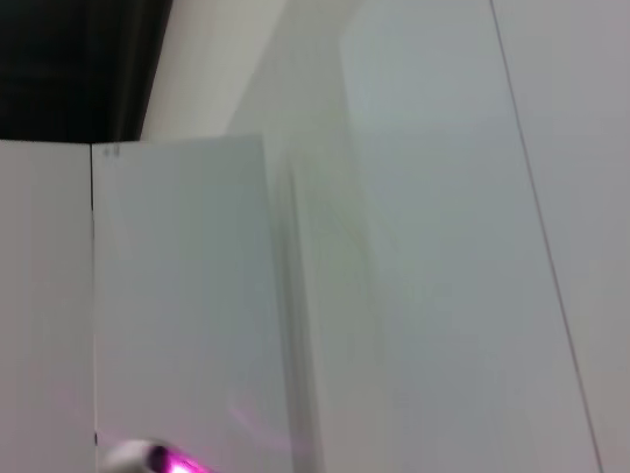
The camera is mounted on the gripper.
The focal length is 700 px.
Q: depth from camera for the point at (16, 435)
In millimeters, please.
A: 1261 mm
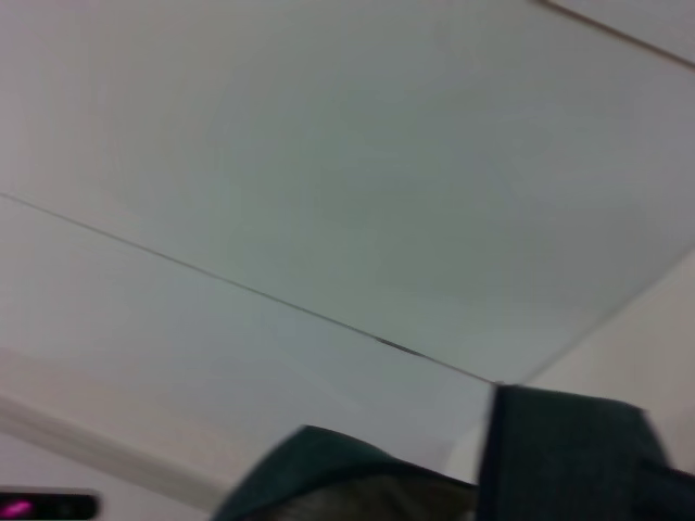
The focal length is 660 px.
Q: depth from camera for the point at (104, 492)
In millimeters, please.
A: 1205 mm
